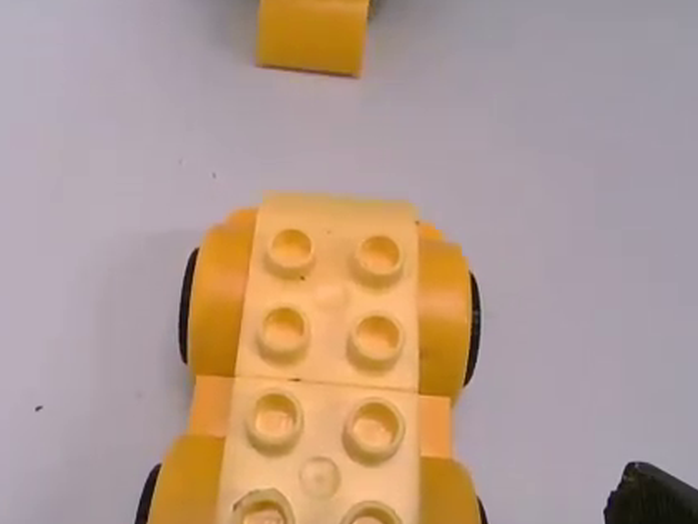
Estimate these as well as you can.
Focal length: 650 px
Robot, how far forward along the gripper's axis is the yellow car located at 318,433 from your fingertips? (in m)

~0.013 m.

